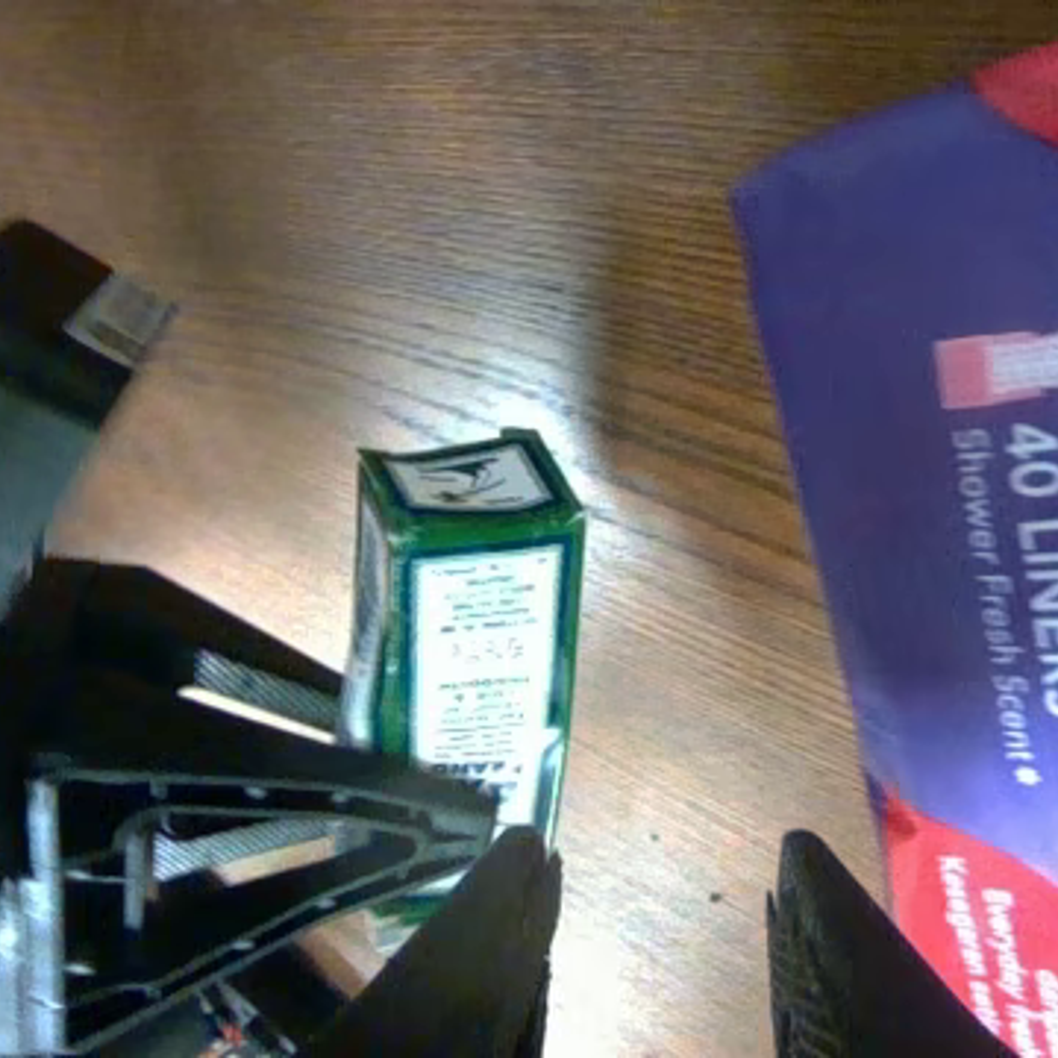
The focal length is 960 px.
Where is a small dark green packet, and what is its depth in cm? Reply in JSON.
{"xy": [471, 518], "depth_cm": 15.2}
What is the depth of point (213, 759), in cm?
15.2
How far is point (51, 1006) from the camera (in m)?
0.146
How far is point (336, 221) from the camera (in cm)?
22.6
